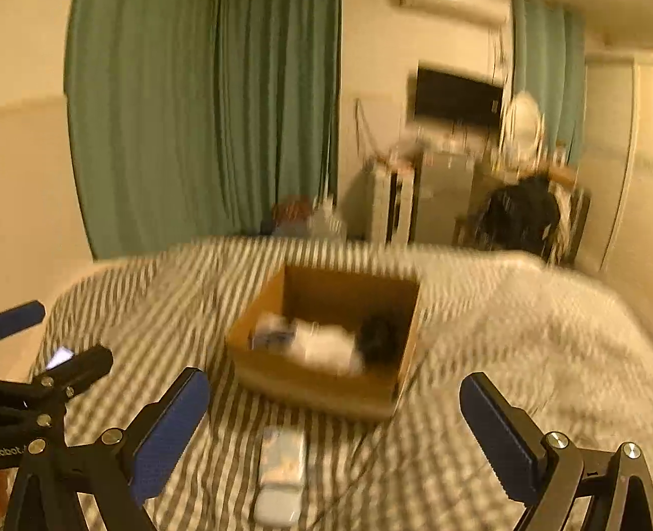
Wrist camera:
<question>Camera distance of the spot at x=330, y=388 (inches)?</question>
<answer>13.0 in, roughly.</answer>
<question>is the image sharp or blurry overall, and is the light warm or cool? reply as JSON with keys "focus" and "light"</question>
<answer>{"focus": "blurry", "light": "warm"}</answer>
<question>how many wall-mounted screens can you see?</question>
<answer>There is one wall-mounted screen.</answer>
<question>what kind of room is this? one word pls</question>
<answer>Bedroom</answer>
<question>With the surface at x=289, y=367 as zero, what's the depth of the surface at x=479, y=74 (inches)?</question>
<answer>Looks like 63.2 in.</answer>
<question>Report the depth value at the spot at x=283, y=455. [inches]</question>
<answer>I'd say 12.1 in.</answer>
